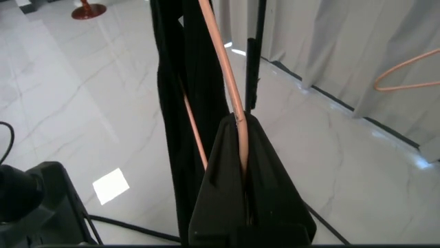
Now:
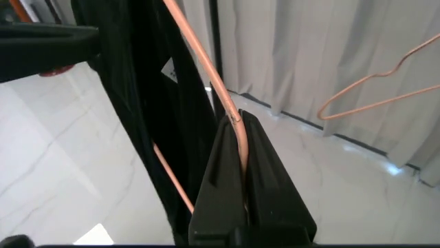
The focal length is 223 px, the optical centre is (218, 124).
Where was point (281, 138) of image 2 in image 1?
[307, 113]
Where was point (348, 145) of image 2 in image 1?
[378, 130]
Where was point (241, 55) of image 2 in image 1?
[280, 18]
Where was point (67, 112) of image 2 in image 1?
[96, 58]
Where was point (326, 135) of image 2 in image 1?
[355, 117]
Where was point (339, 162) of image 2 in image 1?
[364, 147]
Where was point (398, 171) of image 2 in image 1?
[427, 165]
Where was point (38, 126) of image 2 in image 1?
[69, 68]
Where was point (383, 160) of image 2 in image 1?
[414, 152]
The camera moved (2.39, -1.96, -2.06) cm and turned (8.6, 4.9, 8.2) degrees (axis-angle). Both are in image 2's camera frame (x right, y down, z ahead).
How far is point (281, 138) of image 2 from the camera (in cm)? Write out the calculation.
Same point in image 1: (307, 113)
Lens distortion: small
Without the rotation = (307, 113) rotated by (-8.6, -4.9, -8.2) degrees = (286, 135)
Shift in x = 286 - 281 = 5 px, too small to triangulate
Depth by eye ≈ 150.4 cm
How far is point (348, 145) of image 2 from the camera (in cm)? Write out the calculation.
Same point in image 1: (378, 130)
Lens distortion: small
Without the rotation = (378, 130) rotated by (-8.6, -4.9, -8.2) degrees = (353, 142)
Shift in x = 353 - 348 = 5 px, too small to triangulate
Depth by eye ≈ 139.5 cm
